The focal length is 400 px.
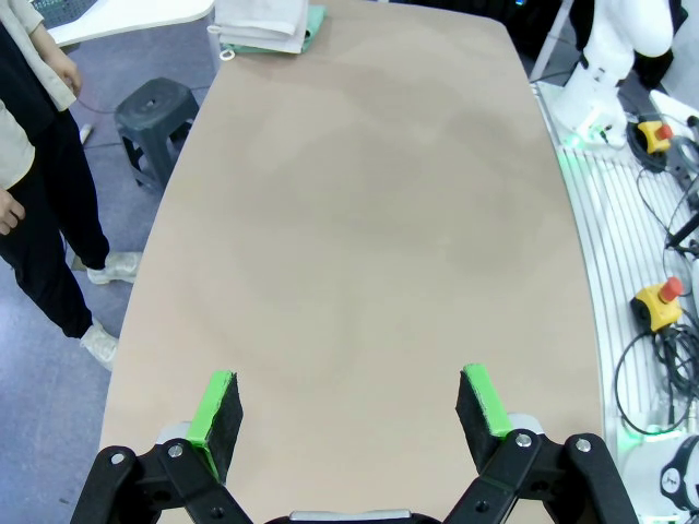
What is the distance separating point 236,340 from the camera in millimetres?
429

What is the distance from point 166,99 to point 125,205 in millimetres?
563

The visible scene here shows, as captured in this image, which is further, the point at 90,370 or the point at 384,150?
the point at 90,370

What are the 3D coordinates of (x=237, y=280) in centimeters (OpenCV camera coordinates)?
(-13.1, 1.3, 46.1)

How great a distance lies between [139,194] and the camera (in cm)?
160.3

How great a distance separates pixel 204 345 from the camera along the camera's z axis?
0.424 m

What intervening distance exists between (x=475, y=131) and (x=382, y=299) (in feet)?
1.097

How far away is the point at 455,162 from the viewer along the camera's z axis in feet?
1.828

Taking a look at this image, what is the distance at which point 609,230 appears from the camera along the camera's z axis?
689 millimetres

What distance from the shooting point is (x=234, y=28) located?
61.4cm

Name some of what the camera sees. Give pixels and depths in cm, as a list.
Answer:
- black stool (158,115): 123.0 cm

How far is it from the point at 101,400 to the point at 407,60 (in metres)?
1.435

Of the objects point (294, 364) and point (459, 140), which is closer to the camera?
point (294, 364)

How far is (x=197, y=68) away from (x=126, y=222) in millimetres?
1100

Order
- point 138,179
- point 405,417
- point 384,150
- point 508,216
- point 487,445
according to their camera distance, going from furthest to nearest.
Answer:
point 138,179 → point 384,150 → point 508,216 → point 405,417 → point 487,445

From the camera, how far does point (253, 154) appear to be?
1.805 feet

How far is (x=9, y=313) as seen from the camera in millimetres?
1303

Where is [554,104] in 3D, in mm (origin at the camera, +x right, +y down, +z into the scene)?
(502, -401, 814)
